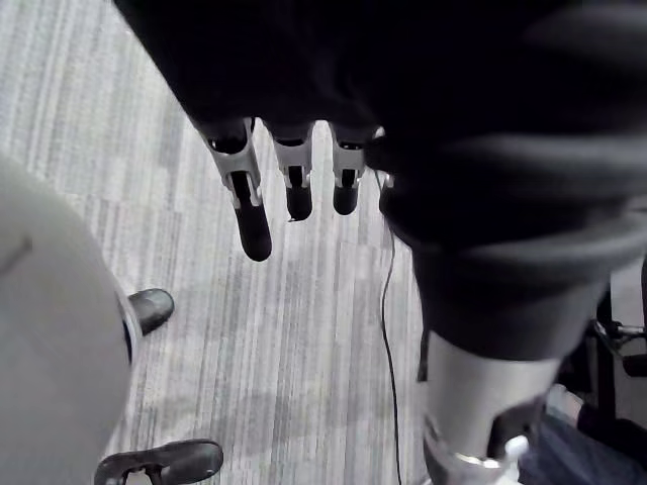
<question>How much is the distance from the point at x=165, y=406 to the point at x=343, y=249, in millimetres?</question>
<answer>It comes to 475 millimetres.</answer>
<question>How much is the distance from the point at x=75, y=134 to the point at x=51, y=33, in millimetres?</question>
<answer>It comes to 163 millimetres.</answer>
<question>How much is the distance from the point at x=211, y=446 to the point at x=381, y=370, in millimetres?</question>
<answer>It comes to 412 millimetres.</answer>
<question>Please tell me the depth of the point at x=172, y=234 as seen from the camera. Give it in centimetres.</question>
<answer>About 56.3 centimetres from the camera.</answer>
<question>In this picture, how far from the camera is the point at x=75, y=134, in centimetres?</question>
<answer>It's about 49.5 centimetres away.</answer>
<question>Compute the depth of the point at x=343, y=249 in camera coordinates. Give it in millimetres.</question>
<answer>Roughly 750 millimetres from the viewpoint.</answer>
